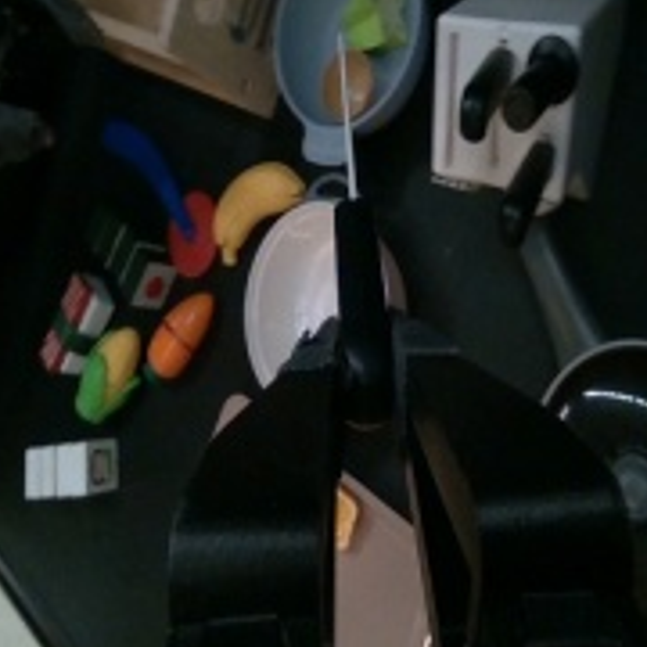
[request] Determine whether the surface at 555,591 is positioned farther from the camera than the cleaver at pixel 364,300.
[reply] No.
